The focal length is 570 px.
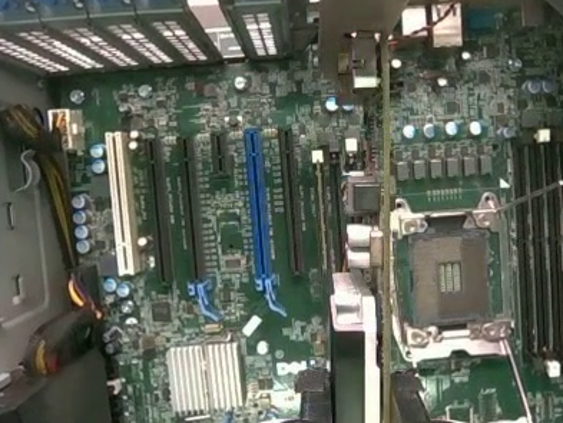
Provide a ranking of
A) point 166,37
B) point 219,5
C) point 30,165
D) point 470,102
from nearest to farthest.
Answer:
point 219,5 < point 166,37 < point 30,165 < point 470,102

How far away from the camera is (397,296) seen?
1.141 feet

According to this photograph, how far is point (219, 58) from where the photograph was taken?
33.7 centimetres

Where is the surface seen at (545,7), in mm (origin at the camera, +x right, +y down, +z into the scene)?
(152, -117, 313)

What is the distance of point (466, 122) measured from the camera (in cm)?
34.1

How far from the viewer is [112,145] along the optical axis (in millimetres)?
342

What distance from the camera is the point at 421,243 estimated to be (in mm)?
345

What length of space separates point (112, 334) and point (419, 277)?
0.194 metres

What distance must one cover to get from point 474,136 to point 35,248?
0.872ft

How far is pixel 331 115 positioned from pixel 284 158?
39 millimetres

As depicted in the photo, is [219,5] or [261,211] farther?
[261,211]

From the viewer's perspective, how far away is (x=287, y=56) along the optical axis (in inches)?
13.60

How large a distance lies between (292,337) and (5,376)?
158 mm

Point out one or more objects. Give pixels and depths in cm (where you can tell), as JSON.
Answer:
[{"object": "green motherboard", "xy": [214, 121], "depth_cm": 35.0}, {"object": "gpu", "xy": [354, 350]}, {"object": "CPU socket", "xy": [449, 274], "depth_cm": 34.5}]

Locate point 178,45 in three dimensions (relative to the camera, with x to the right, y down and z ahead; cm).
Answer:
(-5.3, -8.7, 30.0)

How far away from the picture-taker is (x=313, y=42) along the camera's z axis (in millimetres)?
344

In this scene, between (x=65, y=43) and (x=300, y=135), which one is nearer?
(x=65, y=43)

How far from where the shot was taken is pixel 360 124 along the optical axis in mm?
345
